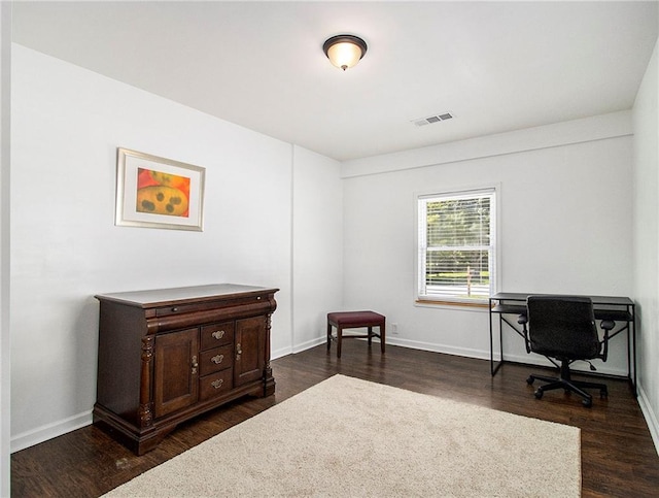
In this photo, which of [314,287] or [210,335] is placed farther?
[314,287]

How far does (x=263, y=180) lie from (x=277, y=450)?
2888 mm

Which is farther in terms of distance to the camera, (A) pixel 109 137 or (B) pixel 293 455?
(A) pixel 109 137

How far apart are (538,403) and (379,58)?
2.99 metres

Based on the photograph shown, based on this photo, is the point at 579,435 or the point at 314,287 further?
the point at 314,287

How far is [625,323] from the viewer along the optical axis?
12.0 ft

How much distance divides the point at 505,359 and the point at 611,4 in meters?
3.45

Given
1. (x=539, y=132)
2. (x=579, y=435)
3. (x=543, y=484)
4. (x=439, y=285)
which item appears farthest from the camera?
(x=439, y=285)

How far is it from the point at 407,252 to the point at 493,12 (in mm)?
3256

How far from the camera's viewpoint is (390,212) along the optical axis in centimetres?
523

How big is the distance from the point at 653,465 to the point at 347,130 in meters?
3.70

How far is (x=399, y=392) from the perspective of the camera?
3330 mm

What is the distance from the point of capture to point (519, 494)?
1913 millimetres

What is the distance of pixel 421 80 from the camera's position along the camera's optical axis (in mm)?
3000

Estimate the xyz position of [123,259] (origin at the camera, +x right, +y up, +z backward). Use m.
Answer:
(-1.65, -0.08, -2.99)

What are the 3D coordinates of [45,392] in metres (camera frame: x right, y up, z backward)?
(-1.94, -0.98, -2.56)

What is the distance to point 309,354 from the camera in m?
4.59

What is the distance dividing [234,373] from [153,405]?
69 cm

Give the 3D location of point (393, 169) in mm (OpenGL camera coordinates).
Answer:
(884, 1089, -5145)

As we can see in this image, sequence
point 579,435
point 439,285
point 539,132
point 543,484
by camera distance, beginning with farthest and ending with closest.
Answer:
point 439,285 > point 539,132 > point 579,435 > point 543,484

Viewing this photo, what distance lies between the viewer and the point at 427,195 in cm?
493

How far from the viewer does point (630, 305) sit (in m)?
3.29

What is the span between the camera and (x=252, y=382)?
3211mm
